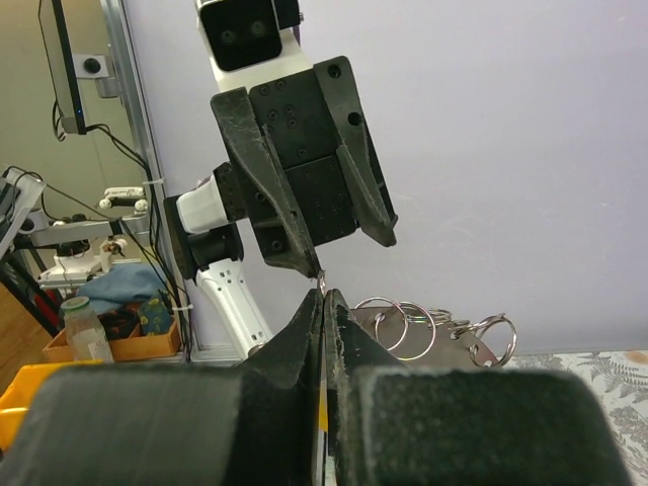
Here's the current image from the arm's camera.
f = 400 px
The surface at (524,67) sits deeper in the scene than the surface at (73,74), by 13.9 cm.
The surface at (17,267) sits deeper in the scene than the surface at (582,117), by 75.8 cm.
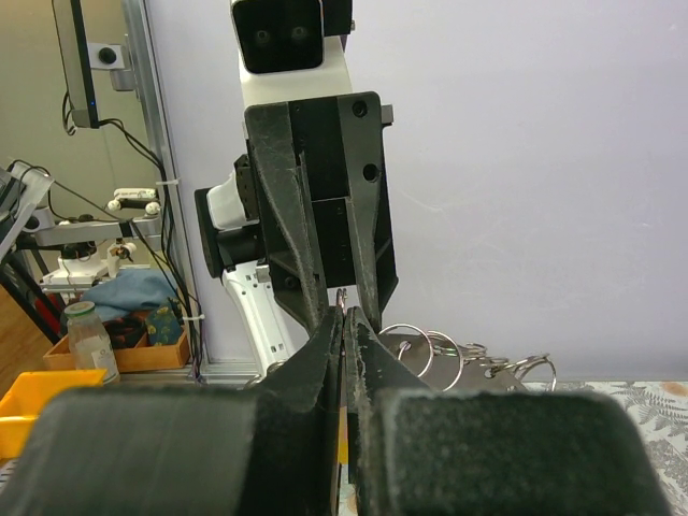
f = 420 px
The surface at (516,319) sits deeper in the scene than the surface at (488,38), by 16.1 cm.
